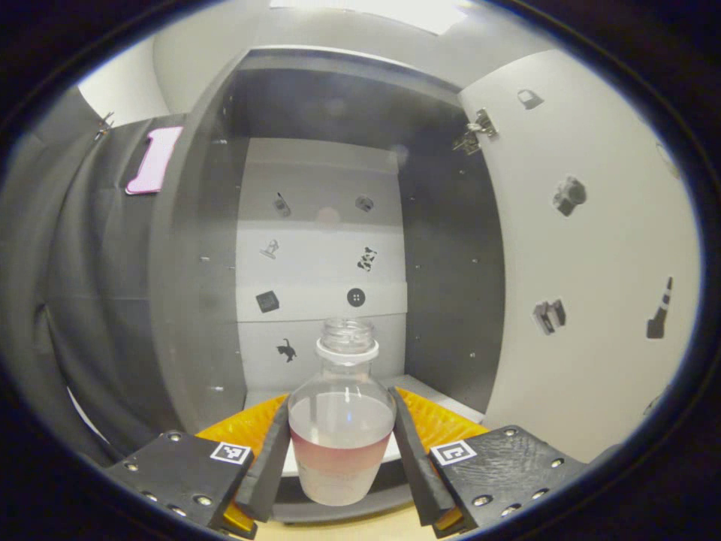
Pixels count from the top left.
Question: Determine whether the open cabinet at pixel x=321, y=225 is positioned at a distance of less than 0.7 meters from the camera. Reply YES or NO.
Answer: YES.

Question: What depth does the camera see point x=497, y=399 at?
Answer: 26.7 centimeters.

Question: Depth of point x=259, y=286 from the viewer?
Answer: 44.2 centimeters.

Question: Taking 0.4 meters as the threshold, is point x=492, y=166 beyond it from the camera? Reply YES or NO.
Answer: NO.

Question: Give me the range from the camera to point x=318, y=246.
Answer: 49.5 centimeters.

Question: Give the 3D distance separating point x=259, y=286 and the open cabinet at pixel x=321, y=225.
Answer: 19.5 centimeters.

